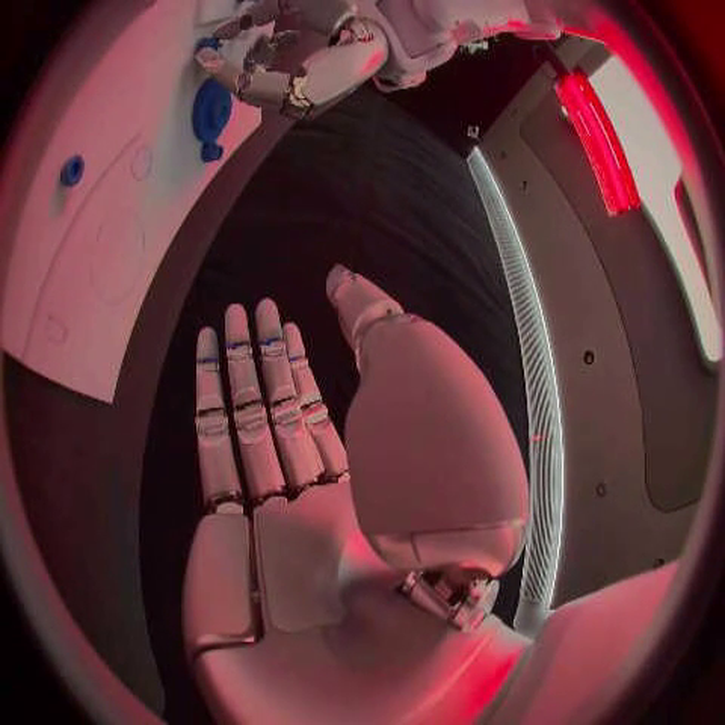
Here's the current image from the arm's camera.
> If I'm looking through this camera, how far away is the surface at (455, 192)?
Roughly 144.9 cm.
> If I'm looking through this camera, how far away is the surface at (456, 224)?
Roughly 129.1 cm.
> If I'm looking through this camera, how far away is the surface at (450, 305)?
Roughly 102.0 cm.
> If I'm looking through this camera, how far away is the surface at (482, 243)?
Roughly 142.3 cm.
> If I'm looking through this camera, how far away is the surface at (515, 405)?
Roughly 112.4 cm.
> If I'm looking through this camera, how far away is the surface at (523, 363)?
Roughly 127.0 cm.
